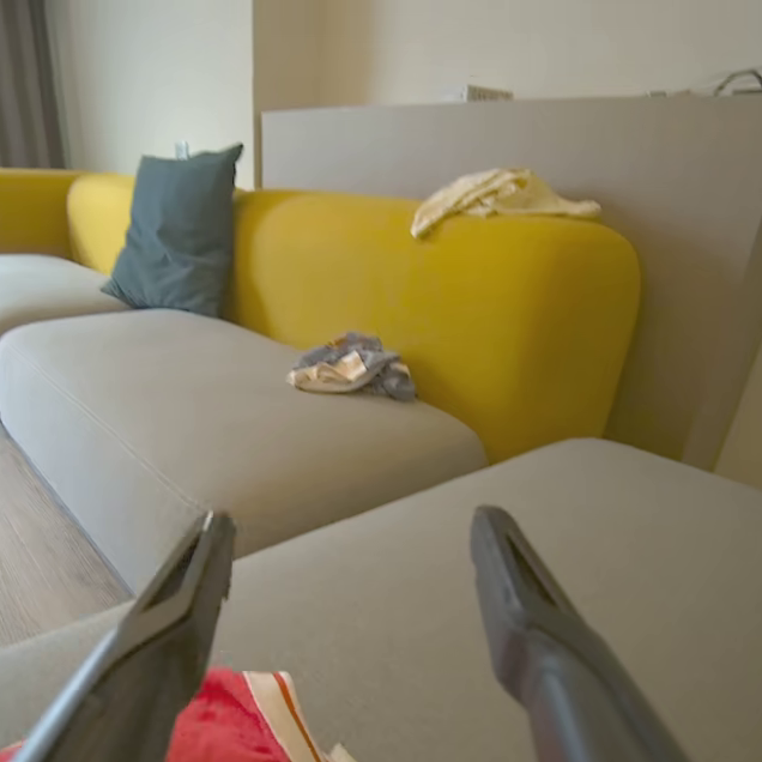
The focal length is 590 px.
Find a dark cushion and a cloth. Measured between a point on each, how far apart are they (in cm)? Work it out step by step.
Dark cushion: pixel (180, 241), depth ≈ 140.5 cm
Cloth: pixel (344, 367), depth ≈ 96.5 cm
Gap across the image ≈ 52.3 cm
Depth gap = 140.5 - 96.5 = 44.0 cm
Straight-line distance = sqrt(gap across the image^2 + depth gap^2) = sqrt(52.3^2 + 44.0^2) = 68.3 cm
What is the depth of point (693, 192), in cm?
87.5
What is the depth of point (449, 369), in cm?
98.9
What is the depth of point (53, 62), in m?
2.633
